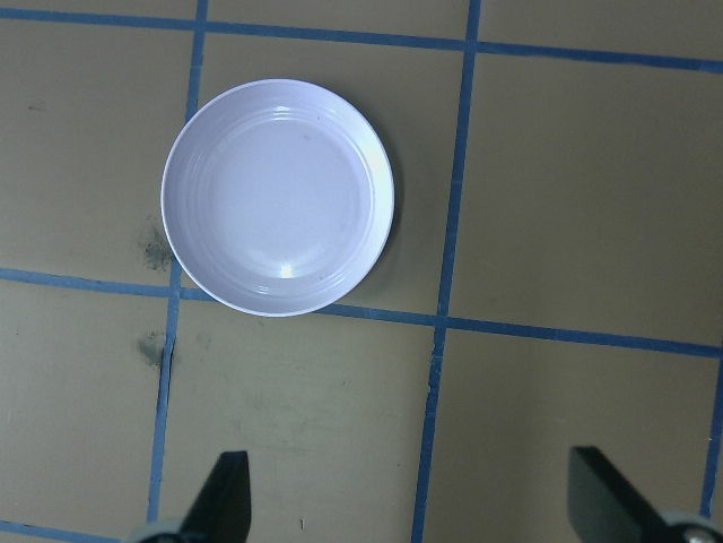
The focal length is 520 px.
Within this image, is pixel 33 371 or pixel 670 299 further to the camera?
pixel 33 371

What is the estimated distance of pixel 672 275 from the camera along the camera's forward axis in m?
0.438

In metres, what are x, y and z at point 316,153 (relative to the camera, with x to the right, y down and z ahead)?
(-0.044, -0.100, 0.455)

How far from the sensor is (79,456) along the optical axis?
0.479 meters

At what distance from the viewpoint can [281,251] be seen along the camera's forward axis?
0.459 metres

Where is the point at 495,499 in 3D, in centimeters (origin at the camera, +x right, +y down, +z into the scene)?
(11.0, 20.0, 45.2)

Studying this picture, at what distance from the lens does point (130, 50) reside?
0.470 m

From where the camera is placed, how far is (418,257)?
454 mm

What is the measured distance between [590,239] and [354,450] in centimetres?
27.4

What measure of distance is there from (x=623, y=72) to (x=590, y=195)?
0.106 meters

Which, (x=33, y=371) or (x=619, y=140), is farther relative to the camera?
(x=33, y=371)

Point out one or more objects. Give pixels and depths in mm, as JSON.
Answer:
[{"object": "lavender plate", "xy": [277, 197], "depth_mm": 458}]

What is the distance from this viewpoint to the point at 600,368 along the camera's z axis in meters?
0.444

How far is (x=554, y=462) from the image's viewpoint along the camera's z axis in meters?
0.448

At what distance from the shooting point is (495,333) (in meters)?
0.450

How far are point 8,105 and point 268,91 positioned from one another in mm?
252

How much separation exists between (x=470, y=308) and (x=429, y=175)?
120mm
